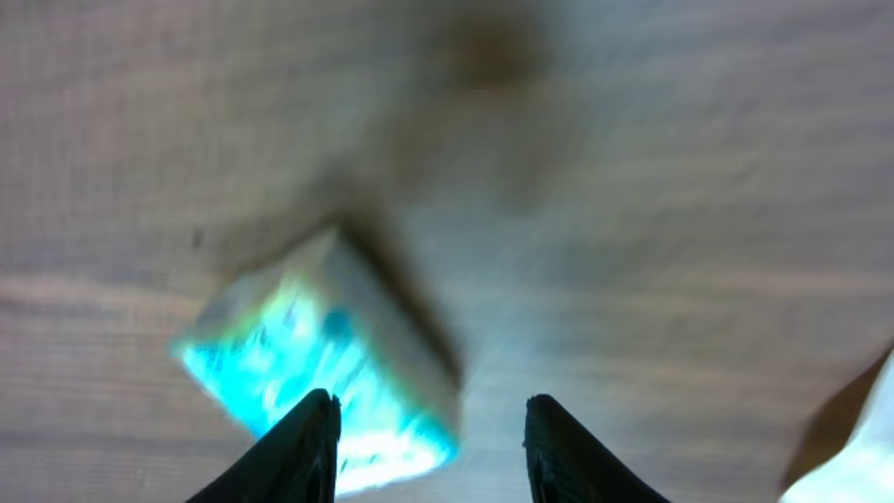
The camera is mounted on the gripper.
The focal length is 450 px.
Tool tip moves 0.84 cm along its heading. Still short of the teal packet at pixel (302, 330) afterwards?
yes
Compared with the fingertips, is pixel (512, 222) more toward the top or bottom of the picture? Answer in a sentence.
Pixel (512, 222) is closer to the top edge than the fingertips.
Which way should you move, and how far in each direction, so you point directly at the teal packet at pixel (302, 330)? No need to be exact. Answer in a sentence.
Lining up the fingers on the teal packet at pixel (302, 330) means moving them 3 cm to the left and 1 cm up.
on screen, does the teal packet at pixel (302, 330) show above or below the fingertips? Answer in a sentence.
The teal packet at pixel (302, 330) appears above the fingertips in the picture.
